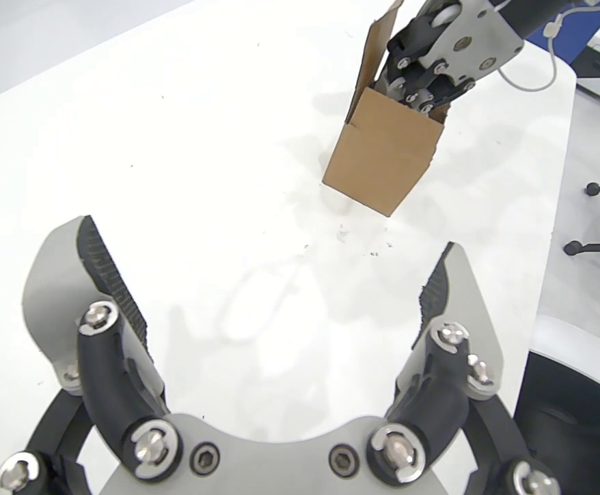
How far into the scene is pixel 288,328, counting from the camera?
(a) 12.9 centimetres
(b) 26.6 centimetres
Answer:
b
Compute the depth of pixel 542,270 in camera coordinates.
(a) 21.5 centimetres
(b) 58.9 centimetres
(c) 97.5 centimetres
(d) 35.6 centimetres
Answer:
d
How distant is pixel 523,184 from pixel 344,375?
(a) 18.2 centimetres
(b) 33.9 centimetres
Answer:
b
